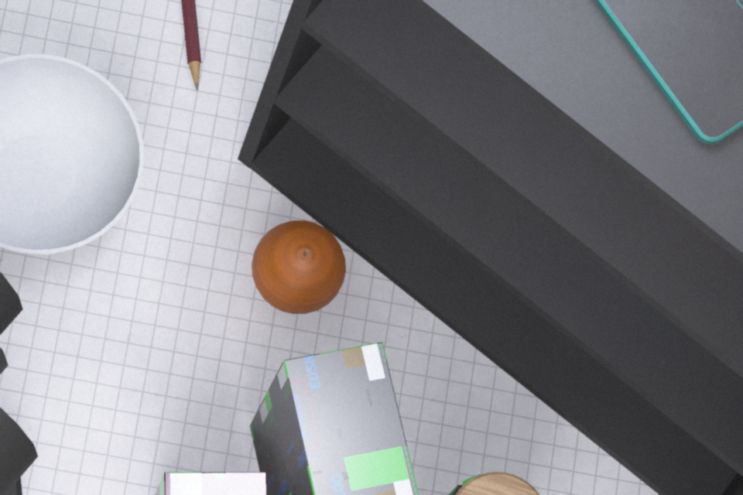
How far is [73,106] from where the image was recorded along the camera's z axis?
191.4 cm

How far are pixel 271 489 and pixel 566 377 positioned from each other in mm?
242

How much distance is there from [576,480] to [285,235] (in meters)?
0.281

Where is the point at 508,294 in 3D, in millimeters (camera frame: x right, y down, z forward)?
(102, 35, 1933)

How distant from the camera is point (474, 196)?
1.800 meters

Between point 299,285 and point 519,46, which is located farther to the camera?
point 299,285

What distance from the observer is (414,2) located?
1.540m

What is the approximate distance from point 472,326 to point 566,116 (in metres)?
0.418

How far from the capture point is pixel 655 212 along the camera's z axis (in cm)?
166.7

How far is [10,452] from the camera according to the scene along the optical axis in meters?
1.707

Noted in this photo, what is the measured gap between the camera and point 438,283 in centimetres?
192.6

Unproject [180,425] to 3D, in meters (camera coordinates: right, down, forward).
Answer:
(-0.137, 0.128, 1.875)

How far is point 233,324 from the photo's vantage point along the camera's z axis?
1.903m

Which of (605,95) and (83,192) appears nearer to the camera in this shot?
(605,95)

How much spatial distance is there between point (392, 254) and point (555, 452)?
189 mm

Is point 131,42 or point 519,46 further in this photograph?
point 131,42

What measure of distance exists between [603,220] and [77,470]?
17.43 inches

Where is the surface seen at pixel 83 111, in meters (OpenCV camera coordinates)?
(-0.212, -0.100, 1.914)

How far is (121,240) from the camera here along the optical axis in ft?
6.260

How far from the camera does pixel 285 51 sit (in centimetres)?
172.2

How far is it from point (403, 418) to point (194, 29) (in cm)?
33.2
